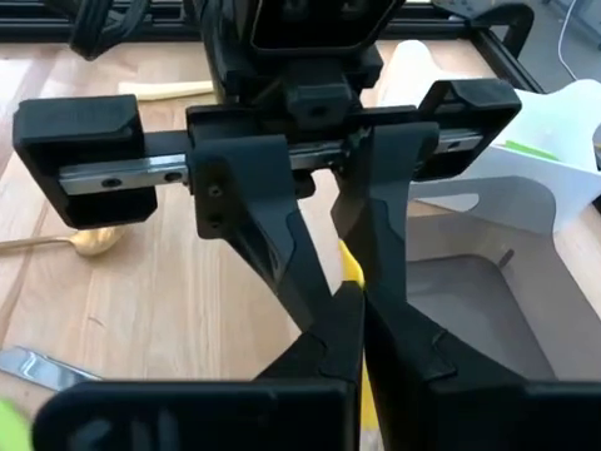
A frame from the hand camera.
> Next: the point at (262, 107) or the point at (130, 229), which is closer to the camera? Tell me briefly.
The point at (262, 107).
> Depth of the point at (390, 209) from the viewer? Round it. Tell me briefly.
Roughly 14 centimetres.
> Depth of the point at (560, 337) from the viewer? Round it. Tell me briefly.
28 centimetres.
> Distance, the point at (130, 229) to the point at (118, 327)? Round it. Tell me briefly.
Somewhere around 8 centimetres.
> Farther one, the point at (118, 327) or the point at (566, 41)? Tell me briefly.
The point at (566, 41), by depth.
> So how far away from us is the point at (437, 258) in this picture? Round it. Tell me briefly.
32 centimetres, roughly.
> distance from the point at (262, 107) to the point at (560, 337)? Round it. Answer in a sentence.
The distance is about 26 centimetres.
